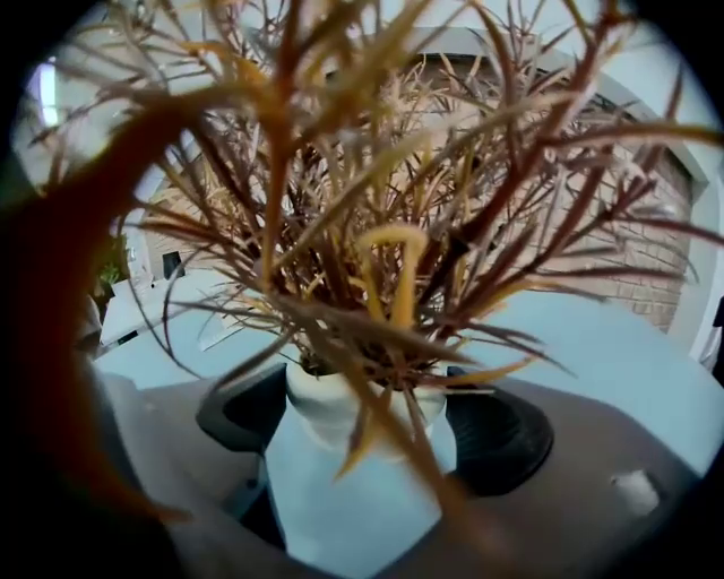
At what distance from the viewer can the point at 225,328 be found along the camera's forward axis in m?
0.229

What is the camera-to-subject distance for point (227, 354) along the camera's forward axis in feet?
0.572

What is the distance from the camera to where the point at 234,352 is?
0.590ft

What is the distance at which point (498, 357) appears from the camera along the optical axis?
15.1 centimetres
